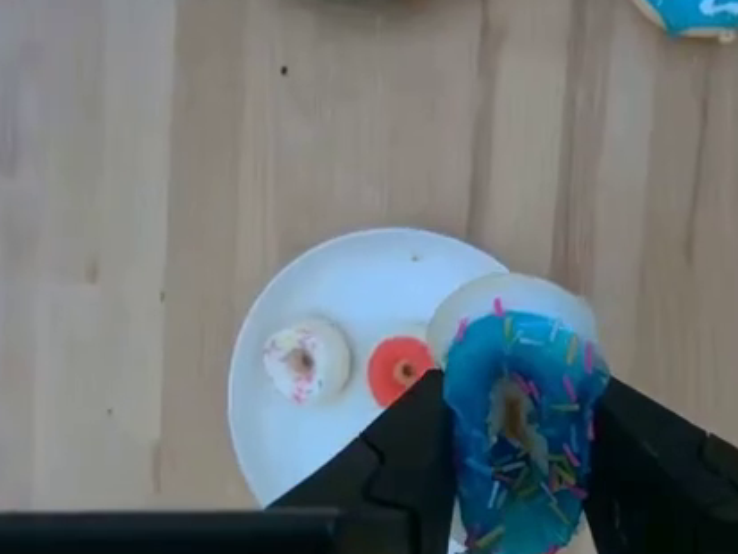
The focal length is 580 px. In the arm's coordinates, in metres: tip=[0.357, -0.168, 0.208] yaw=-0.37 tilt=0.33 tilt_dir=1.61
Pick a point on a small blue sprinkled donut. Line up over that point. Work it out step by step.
Small blue sprinkled donut: pixel (517, 435)
Spot straight below the gripper: (506, 380)
Offset right in the picture ≈ 0.003 m
Offset up in the picture ≈ -0.004 m
Picture right, in the arm's axes = (cos(yaw), sin(yaw)) = (cos(-0.37), sin(-0.37)) = (0.932, -0.362)
Picture up, in the arm's axes = (-sin(yaw), cos(yaw)) = (0.362, 0.932)
Move = offset right · picture right + offset up · picture up = 0.003 · (0.932, -0.362) + (-0.004) · (0.362, 0.932) = (0.001, -0.005) m
New position = tip + move = (0.357, -0.168) + (0.001, -0.005) = (0.358, -0.173) m
Distance to move = √(0.001² + (-0.005)²) = 0.005 m
Lined up already (within 0.02 m)? 0.005 < 0.02, so yes
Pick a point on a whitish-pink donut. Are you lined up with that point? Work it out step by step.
Whitish-pink donut: pixel (306, 361)
Spot straight below the gripper: (506, 380)
Offset right in the picture ≈ -0.122 m
Offset up in the picture ≈ -0.037 m (measured parallel to the ground, though from here the point appears above the landing spot)
Picture right, in the arm's axes = (cos(yaw), sin(yaw)) = (cos(-0.37), sin(-0.37)) = (0.932, -0.362)
Picture up, in the arm's axes = (-sin(yaw), cos(yaw)) = (0.362, 0.932)
Move = offset right · picture right + offset up · picture up = -0.122 · (0.932, -0.362) + (-0.037) · (0.362, 0.932) = (-0.127, 0.010) m
New position = tip + move = (0.357, -0.168) + (-0.127, 0.010) = (0.230, -0.158) m
Distance to move = √((-0.127)² + 0.010²) = 0.127 m
Lined up (within 0.02 m)? 0.127 ≥ 0.02, so no
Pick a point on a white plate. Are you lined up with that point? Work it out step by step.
White plate: pixel (306, 292)
Spot straight below the gripper: (506, 380)
Offset right in the picture ≈ -0.122 m
Offset up in the picture ≈ 0.002 m
Picture right, in the arm's axes = (cos(yaw), sin(yaw)) = (cos(-0.37), sin(-0.37)) = (0.932, -0.362)
Picture up, in the arm's axes = (-sin(yaw), cos(yaw)) = (0.362, 0.932)
Move = offset right · picture right + offset up · picture up = -0.122 · (0.932, -0.362) + 0.002 · (0.362, 0.932) = (-0.113, 0.046) m
New position = tip + move = (0.357, -0.168) + (-0.113, 0.046) = (0.244, -0.122) m
Distance to move = √((-0.113)² + 0.046²) = 0.122 m
Lined up (within 0.02 m)? 0.122 ≥ 0.02, so no
